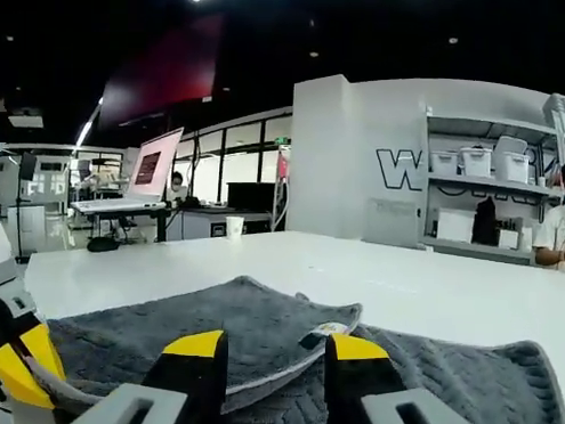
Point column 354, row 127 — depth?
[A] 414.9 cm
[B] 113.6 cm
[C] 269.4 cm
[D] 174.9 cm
[C] 269.4 cm
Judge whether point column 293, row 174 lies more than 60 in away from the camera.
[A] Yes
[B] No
[A] Yes
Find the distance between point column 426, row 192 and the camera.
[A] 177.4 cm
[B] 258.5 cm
[A] 177.4 cm
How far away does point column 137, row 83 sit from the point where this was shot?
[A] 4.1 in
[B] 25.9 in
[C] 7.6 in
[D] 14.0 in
[B] 25.9 in
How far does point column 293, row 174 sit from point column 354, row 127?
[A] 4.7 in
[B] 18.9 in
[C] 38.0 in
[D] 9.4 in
[C] 38.0 in
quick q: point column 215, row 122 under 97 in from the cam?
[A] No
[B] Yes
[A] No
